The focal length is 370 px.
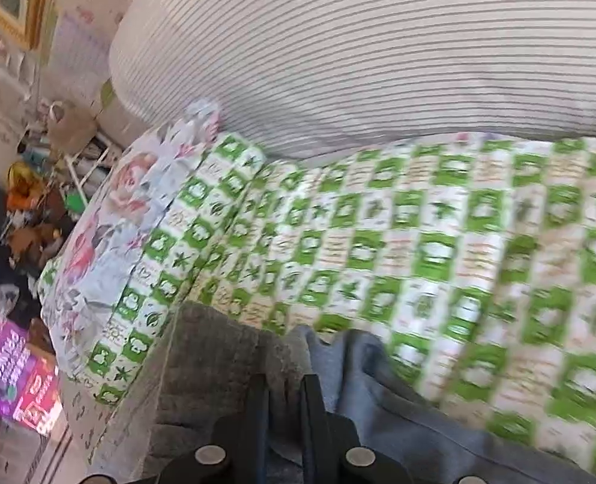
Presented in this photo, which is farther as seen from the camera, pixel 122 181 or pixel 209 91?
pixel 209 91

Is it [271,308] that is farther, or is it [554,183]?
[271,308]

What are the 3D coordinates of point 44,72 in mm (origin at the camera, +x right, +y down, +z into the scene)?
(-1064, -772, 1193)

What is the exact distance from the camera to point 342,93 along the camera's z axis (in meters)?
0.468

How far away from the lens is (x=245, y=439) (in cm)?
8.0

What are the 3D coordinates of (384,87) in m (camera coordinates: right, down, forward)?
(0.109, -0.197, 0.431)

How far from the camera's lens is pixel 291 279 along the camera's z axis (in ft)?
1.301

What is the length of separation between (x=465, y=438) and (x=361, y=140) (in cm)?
43.7

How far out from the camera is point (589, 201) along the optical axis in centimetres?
21.9

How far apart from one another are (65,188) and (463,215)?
210.6cm

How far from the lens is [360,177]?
0.416m

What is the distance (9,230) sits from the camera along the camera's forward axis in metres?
1.879

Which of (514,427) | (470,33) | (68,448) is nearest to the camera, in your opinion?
(514,427)

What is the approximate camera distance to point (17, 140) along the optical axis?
2.025 meters

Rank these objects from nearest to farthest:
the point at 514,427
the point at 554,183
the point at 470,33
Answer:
the point at 514,427 < the point at 554,183 < the point at 470,33

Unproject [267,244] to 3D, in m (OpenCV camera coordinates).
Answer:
(-0.038, 0.004, 0.455)

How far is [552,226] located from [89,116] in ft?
5.599

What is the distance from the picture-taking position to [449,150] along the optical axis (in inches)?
13.96

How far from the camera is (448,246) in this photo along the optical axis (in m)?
0.300

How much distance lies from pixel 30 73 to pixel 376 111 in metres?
1.630

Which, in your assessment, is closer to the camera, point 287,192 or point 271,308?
point 271,308

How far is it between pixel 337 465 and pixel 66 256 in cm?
53.4

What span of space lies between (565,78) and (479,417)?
0.344 meters
